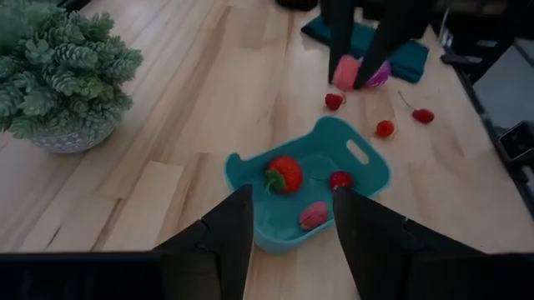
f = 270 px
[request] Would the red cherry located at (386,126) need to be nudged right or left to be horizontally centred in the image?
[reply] left
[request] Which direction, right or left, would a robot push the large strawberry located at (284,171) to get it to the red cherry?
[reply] right
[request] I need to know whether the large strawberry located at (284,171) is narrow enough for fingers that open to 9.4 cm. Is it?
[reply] Yes
